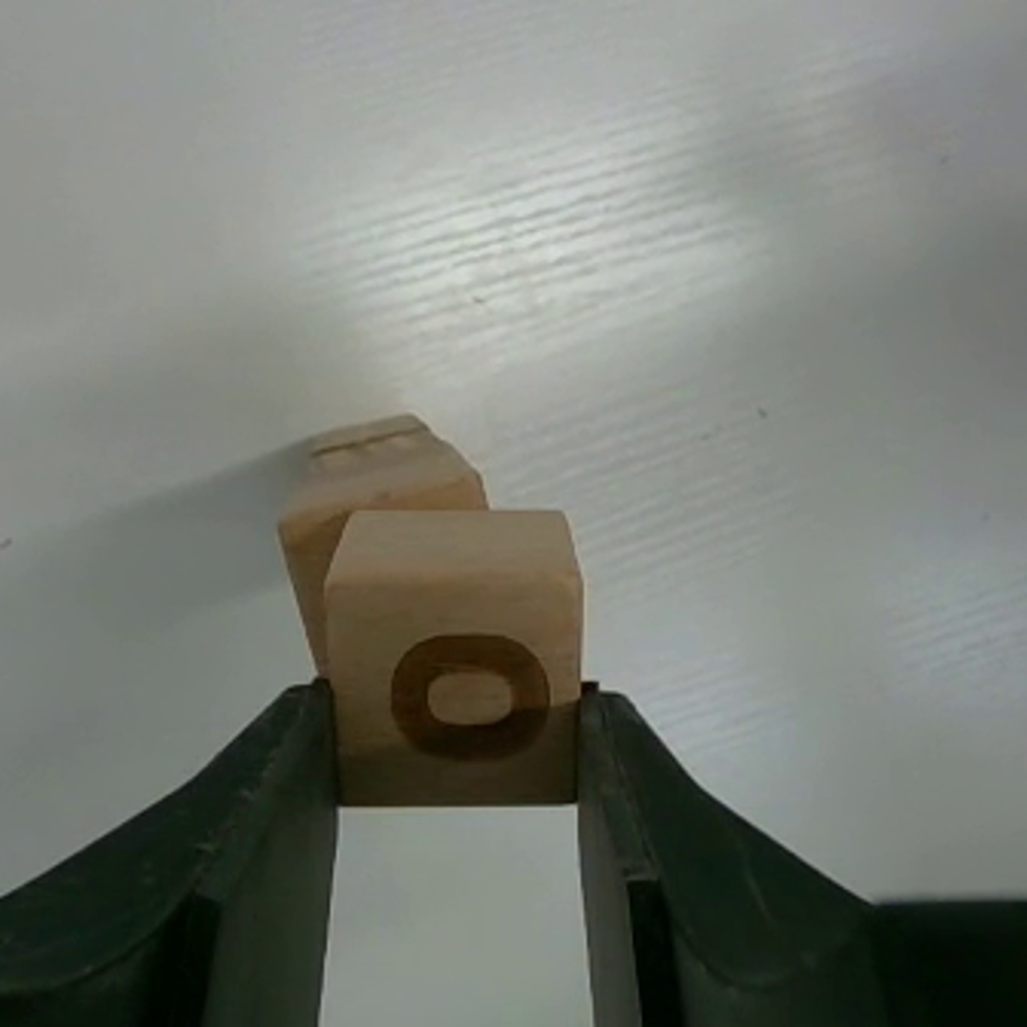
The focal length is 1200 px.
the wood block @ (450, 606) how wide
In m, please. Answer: 0.029
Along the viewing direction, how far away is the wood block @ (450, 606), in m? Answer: 0.138
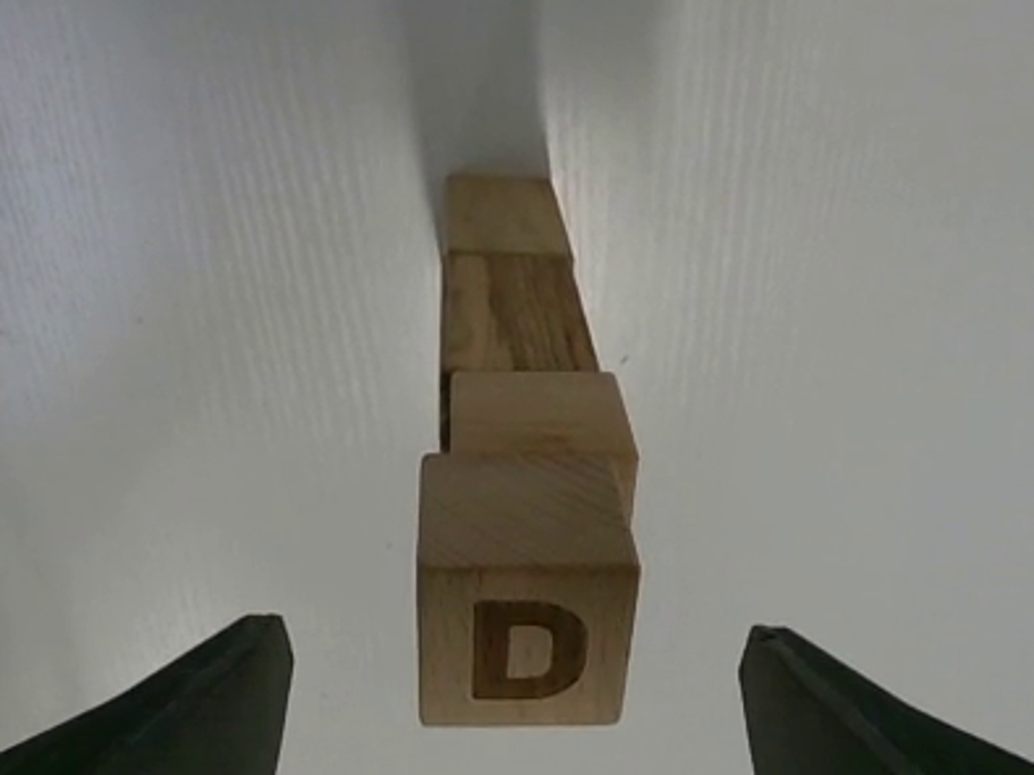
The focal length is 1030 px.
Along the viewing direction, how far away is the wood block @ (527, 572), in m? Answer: 0.136
